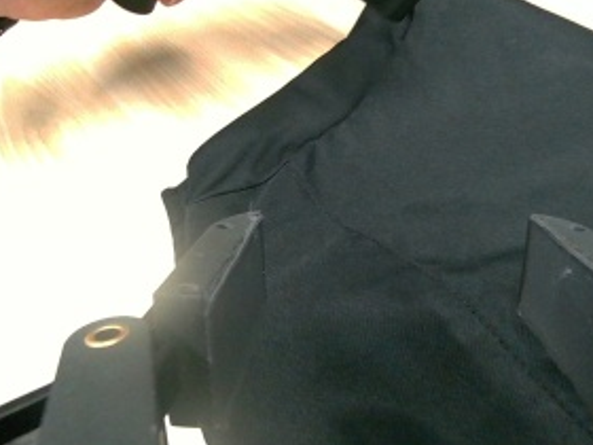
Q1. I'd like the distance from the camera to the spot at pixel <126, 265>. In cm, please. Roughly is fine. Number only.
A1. 19

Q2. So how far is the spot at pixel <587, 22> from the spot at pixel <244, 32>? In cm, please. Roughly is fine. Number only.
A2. 19

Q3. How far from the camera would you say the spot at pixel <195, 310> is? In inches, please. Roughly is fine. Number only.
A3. 3

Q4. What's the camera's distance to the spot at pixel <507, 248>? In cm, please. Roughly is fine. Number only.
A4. 16

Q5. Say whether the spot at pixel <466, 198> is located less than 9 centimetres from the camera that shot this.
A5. no

